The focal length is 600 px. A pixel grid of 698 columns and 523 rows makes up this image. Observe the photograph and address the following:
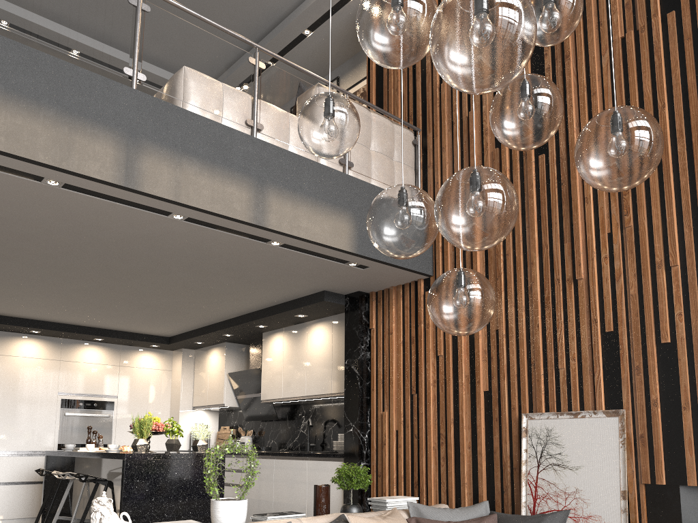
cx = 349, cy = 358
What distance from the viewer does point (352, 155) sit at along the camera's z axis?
4663 millimetres

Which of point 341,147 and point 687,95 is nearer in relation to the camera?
point 341,147

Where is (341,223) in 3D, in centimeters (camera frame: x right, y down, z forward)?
(-6, -99, 439)

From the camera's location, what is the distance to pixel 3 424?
6980mm

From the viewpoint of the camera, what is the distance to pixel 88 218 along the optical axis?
3.80m

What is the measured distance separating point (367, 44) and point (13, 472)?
7.07 m

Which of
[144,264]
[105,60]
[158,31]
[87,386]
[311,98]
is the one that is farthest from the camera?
[87,386]

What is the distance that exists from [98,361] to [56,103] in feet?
16.9

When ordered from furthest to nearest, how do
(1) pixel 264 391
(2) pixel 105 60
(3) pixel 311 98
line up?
(1) pixel 264 391 > (2) pixel 105 60 > (3) pixel 311 98

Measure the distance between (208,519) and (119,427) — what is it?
10.8 feet

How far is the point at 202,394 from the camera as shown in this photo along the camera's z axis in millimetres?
8052

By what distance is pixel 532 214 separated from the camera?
14.2ft

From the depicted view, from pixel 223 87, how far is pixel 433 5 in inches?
109

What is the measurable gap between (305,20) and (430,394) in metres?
4.36

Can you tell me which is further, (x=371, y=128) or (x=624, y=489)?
(x=371, y=128)

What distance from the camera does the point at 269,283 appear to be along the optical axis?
5307 millimetres

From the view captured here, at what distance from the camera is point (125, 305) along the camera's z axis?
6.17 metres

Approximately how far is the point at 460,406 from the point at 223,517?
2095 millimetres

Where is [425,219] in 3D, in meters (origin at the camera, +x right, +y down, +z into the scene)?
(0.24, -0.43, 1.85)

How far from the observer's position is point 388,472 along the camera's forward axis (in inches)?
205

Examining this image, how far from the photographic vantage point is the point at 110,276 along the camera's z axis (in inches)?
201

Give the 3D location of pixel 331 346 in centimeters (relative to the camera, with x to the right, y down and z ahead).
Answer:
(-18, -12, 608)

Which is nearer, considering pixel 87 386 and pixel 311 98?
pixel 311 98
